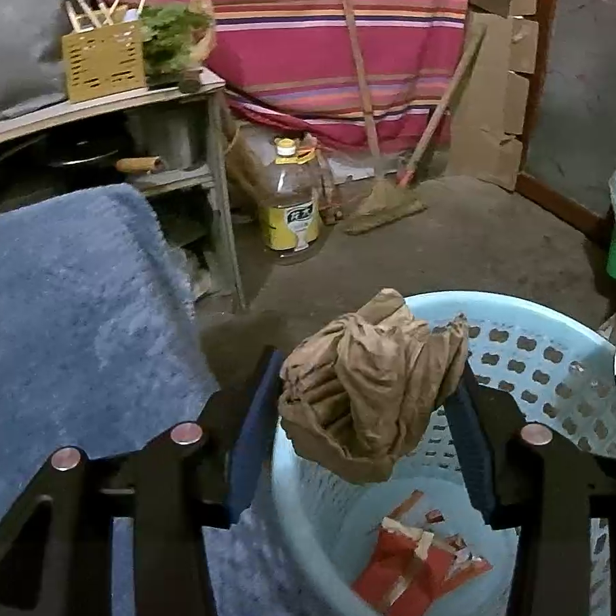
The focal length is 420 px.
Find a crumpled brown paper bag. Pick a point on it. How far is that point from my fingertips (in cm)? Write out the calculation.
Where the fingertips would meet: at (359, 362), depth ~ 13.1 cm
Crumpled brown paper bag: at (374, 384), depth ~ 8.9 cm
Ahead = object depth - fingertip depth = 8.9 - 13.1 = -4.2 cm
Right of the fingertips ~ 0.3 cm
Down from the fingertips ~ -0.6 cm
Distance = sqrt(ahead**2 + right**2 + down**2) = sqrt((-4.2)**2 + 0.3**2 + (-0.6)**2) = 4.3 cm
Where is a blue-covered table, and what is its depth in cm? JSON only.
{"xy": [41, 295], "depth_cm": 25.5}
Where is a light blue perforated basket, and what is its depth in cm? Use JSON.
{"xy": [530, 357], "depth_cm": 30.0}
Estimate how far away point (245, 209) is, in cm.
116.8
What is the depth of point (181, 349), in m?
0.263
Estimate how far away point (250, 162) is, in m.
1.115
